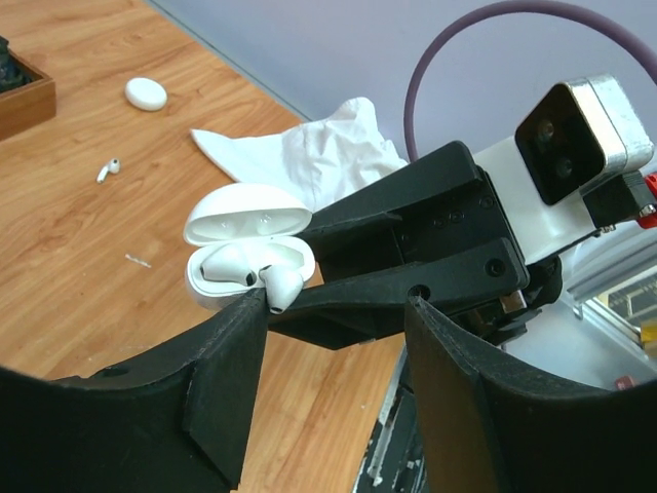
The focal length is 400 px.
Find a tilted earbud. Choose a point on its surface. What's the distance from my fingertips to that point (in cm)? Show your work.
Where the fingertips would meet: pixel (332, 300), depth: about 14.9 cm
Tilted earbud: pixel (279, 286), depth: about 14.1 cm
Ahead = object depth - fingertip depth = 14.1 - 14.9 = -0.8 cm
Right of the fingertips: about -1.9 cm
Down from the fingertips: about -0.6 cm
Straight-line distance = sqrt(ahead^2 + right^2 + down^2) = sqrt((-0.8)^2 + (-1.9)^2 + (-0.6)^2) = 2.1 cm
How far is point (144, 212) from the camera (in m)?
0.431
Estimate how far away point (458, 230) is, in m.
0.186
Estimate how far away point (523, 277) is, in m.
0.164
